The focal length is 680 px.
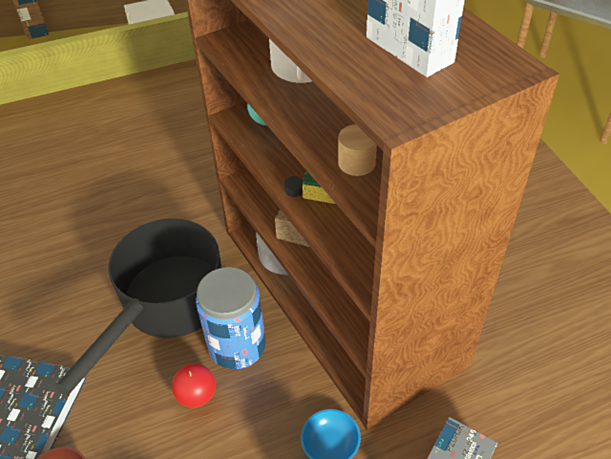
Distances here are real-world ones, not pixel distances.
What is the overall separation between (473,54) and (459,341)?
1.439 ft

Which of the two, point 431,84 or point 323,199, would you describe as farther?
point 323,199

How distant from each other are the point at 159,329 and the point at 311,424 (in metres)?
0.28

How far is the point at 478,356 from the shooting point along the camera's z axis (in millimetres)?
1044

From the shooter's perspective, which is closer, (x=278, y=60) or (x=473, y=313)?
(x=278, y=60)

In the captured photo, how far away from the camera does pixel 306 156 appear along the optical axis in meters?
0.76

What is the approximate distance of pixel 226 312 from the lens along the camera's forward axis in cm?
93.5

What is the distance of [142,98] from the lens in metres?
1.48

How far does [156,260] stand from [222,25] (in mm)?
440

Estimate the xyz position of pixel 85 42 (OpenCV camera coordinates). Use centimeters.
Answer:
(-46.0, -39.1, 145.0)

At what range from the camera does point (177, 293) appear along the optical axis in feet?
3.73

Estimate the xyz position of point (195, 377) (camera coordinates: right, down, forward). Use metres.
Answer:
(-0.156, 0.209, 0.974)

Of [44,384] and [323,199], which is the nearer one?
[323,199]

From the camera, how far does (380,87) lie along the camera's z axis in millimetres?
622

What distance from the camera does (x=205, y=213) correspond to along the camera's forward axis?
4.123 ft

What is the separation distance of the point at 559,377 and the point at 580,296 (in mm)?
162

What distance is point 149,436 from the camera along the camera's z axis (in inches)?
38.52
